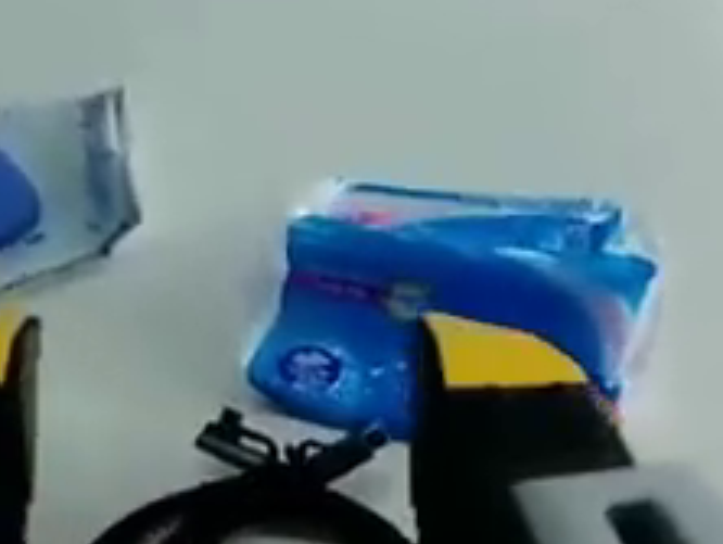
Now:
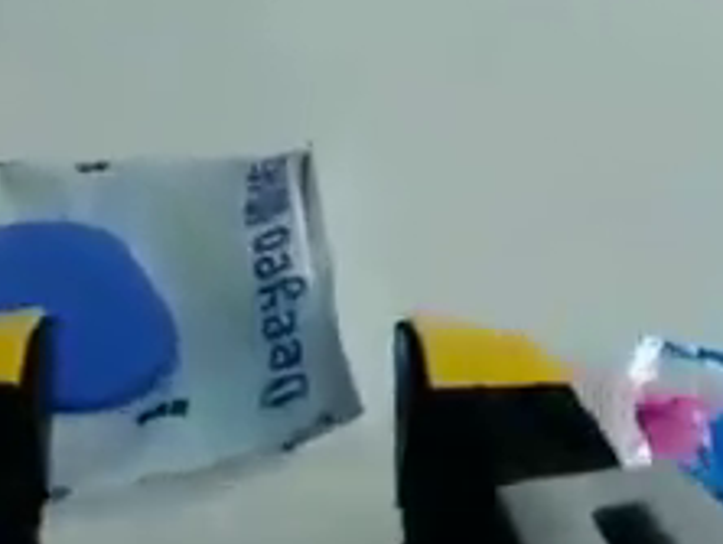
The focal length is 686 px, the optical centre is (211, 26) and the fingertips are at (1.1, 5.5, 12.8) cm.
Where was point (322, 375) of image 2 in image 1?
[120, 201]
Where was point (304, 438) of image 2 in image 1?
[112, 242]
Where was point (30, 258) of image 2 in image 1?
out of view
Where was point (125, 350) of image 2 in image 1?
[6, 211]
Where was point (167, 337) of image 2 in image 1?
[33, 204]
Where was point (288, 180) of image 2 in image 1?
[106, 106]
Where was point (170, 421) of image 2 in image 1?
[31, 248]
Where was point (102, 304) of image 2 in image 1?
out of view
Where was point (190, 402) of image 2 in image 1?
[45, 237]
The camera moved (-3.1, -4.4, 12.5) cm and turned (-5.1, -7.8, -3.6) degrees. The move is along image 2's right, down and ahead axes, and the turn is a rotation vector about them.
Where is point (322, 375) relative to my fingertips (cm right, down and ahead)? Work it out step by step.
Same point in image 1: (120, 201)
Lens distortion: too large to triangulate
Depth by eye: about 16.0 cm
Right of the camera: about 2.9 cm
Down from the camera: about 9.1 cm
Offset = (right, down, depth) - fingertips = (2.9, 9.1, 16.0) - (1.1, 5.5, 12.8) = (1.8, 3.6, 3.2) cm
Between the fingers? no
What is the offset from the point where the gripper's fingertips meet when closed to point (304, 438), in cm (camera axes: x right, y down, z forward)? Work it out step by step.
Same point in image 1: (112, 242)
Lens distortion: too large to triangulate
Depth by eye: about 15.5 cm
Right of the camera: about 2.4 cm
Down from the camera: about 10.8 cm
Offset = (right, down, depth) - fingertips = (2.4, 10.8, 15.5) - (1.1, 5.5, 12.8) = (1.3, 5.3, 2.7) cm
Between the fingers? no
